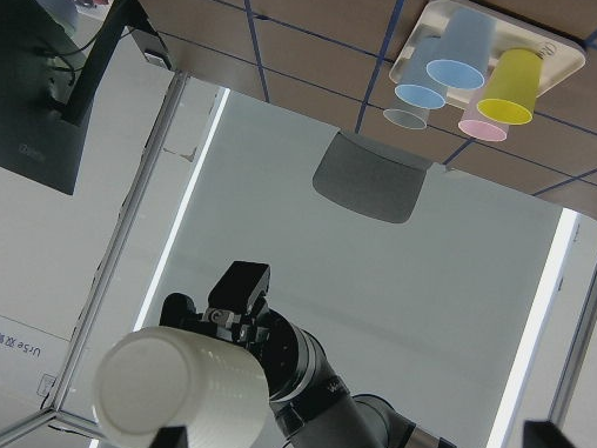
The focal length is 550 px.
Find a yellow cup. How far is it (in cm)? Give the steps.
Pixel: (509, 98)
Endpoints: (501, 122), (525, 50)
Span in pixels = √((525 − 501)² + (122 − 50)²) = 76 px
Physical span ≈ 10.1 cm
Distance = focal length × physical span / span in pixels = 550 × 10.1 / 76 = 73.1 cm
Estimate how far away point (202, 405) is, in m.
0.335
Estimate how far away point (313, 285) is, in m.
2.486
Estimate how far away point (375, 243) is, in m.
2.493
